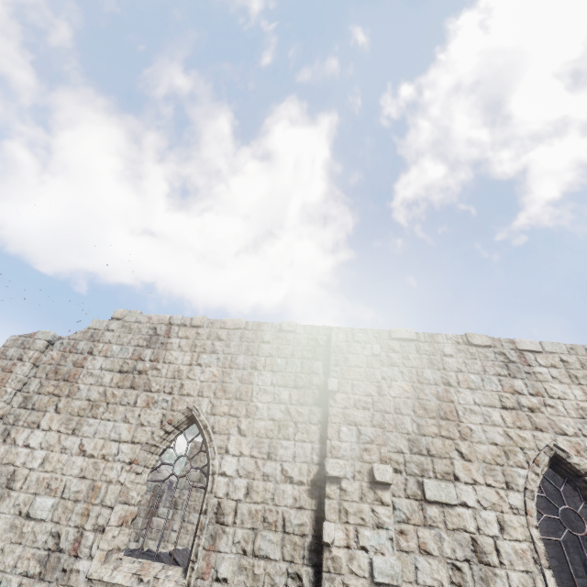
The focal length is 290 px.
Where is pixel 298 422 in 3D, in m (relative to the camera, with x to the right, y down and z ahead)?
(0.12, 3.10, 7.05)

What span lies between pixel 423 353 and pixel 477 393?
4.90ft

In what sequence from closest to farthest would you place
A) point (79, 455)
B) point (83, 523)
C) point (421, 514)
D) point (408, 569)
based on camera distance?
point (408, 569), point (421, 514), point (83, 523), point (79, 455)

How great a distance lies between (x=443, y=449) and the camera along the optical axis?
6473mm

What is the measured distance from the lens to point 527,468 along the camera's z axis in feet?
20.3

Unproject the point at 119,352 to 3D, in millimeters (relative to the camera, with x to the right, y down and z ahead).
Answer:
(-5131, 1746, 8664)

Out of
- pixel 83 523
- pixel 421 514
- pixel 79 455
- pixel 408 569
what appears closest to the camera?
pixel 408 569

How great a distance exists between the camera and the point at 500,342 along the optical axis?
8039mm

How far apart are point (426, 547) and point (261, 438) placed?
12.4ft

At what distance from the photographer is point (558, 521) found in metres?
12.7

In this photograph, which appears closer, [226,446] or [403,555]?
[403,555]

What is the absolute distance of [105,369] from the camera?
835 centimetres

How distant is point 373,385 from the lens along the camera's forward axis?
23.7 feet

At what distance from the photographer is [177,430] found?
24.3 feet

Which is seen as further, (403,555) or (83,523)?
(83,523)

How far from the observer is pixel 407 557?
5406 millimetres

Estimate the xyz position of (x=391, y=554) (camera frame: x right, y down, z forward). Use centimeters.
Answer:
(174, 464, 522)

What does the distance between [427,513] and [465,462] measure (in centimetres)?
135

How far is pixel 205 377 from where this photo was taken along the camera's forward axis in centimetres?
799

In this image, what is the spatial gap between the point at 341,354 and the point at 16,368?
29.6 feet

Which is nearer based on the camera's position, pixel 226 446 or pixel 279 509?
pixel 279 509

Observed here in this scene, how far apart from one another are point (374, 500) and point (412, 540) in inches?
36.4

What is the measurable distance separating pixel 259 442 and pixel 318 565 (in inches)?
96.8
